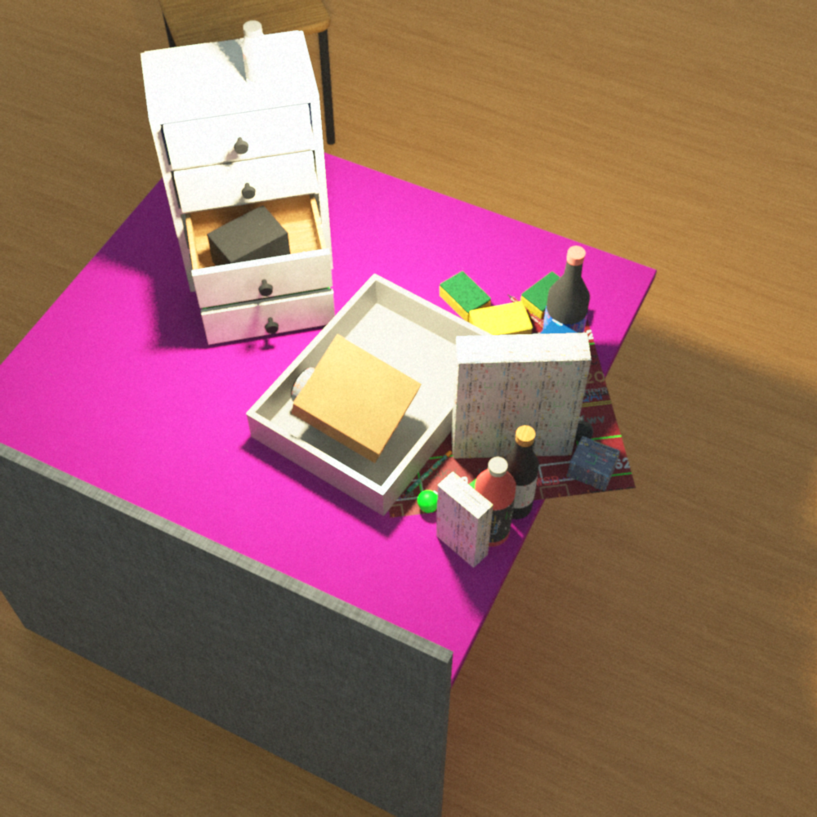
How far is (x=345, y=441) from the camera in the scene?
6.829 ft

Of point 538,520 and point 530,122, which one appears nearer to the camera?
point 538,520

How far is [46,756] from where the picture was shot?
260.4 centimetres

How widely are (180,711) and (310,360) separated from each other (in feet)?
3.123

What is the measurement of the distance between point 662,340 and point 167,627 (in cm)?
166.0

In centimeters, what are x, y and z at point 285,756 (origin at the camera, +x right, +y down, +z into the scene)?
(-26.9, 76.2, 257.6)

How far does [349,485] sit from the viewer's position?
2078 mm

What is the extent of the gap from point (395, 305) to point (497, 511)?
0.555m

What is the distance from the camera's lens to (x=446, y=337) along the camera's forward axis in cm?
229.7

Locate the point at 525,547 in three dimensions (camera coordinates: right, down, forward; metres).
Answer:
(0.288, 0.342, 2.895)

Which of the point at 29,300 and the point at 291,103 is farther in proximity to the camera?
the point at 29,300

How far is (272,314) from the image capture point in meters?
2.250

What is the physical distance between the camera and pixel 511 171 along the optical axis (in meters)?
3.634

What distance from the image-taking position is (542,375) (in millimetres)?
1947

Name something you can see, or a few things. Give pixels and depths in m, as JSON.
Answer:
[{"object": "box", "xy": [518, 392], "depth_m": 1.985}]

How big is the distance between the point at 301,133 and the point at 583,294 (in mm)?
576

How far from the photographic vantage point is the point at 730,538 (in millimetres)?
2907

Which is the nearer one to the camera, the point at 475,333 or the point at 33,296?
the point at 475,333
